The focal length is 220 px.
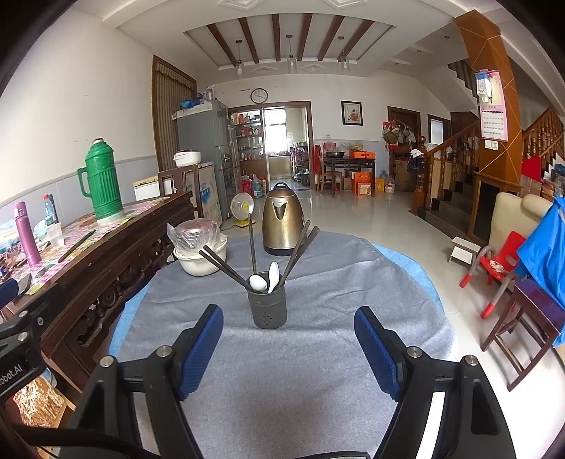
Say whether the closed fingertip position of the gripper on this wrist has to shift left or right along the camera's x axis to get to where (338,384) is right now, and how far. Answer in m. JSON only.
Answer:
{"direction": "right", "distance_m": 0.087}

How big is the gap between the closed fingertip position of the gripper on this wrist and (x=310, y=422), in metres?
0.256

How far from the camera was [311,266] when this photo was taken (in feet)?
2.158

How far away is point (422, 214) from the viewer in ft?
8.931

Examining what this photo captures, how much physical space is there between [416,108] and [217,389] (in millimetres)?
6035

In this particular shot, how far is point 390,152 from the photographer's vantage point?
432.4 centimetres

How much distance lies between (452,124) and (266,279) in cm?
646.6

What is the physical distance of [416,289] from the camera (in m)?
0.477

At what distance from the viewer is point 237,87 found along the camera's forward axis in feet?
11.854

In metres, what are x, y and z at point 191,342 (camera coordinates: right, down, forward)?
(-0.042, 0.042, 0.084)

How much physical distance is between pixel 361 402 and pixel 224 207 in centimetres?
296.8

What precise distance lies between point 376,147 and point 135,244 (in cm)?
504.4

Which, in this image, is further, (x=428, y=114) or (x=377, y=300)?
(x=428, y=114)

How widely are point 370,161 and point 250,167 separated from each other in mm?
2514

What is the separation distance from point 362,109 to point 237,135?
9.329ft

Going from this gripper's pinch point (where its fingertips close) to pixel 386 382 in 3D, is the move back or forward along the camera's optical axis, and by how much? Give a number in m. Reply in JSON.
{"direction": "back", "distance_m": 0.058}

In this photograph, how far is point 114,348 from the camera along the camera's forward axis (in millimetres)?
357

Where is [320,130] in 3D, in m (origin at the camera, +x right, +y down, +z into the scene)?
(0.746, -2.549, 4.149)

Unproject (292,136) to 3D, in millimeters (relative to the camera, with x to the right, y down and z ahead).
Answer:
(143, -2524, 4426)

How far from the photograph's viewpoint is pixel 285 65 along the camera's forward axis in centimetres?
306.1

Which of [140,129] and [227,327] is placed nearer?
[227,327]

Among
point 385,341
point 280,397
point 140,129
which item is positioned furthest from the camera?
point 140,129

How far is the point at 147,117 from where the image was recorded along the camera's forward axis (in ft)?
5.907

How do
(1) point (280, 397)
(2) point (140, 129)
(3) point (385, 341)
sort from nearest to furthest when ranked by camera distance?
(3) point (385, 341) < (1) point (280, 397) < (2) point (140, 129)

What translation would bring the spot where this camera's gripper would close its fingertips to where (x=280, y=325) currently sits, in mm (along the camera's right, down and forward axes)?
(-13, 126, 311)

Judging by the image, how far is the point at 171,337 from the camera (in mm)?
414

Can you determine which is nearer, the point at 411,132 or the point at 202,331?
the point at 202,331
